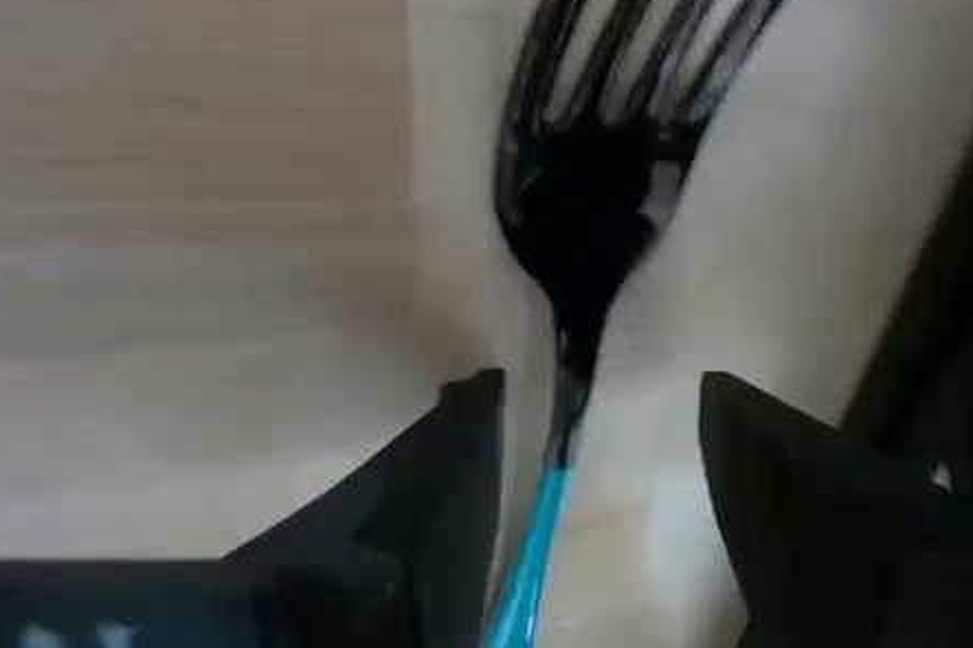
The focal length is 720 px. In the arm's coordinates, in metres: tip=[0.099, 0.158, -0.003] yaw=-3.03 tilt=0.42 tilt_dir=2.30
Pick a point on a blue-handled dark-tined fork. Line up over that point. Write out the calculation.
Blue-handled dark-tined fork: at (587, 183)
Going straight down, the gripper lands at: (609, 385)
Error right in the picture: about -0.005 m
Error up in the picture: about 0.037 m
Picture right, in the arm's axes = (cos(yaw), sin(yaw)) = (cos(-3.03), sin(-3.03)) = (-0.994, -0.111)
Picture up, in the arm's axes = (-sin(yaw), cos(yaw)) = (0.111, -0.994)
Move = error right * picture right + error up * picture up = -0.005 * (-0.994, -0.111) + 0.037 * (0.111, -0.994) = (0.009, -0.036) m
Goal = tip + move = (0.099, 0.158) + (0.009, -0.036) = (0.108, 0.122) m
Length of the move = sqrt(0.009^2 + (-0.036)^2) = 0.037 m
Lined up before moving (within 0.02 m)? 0.037 >= 0.02, so no
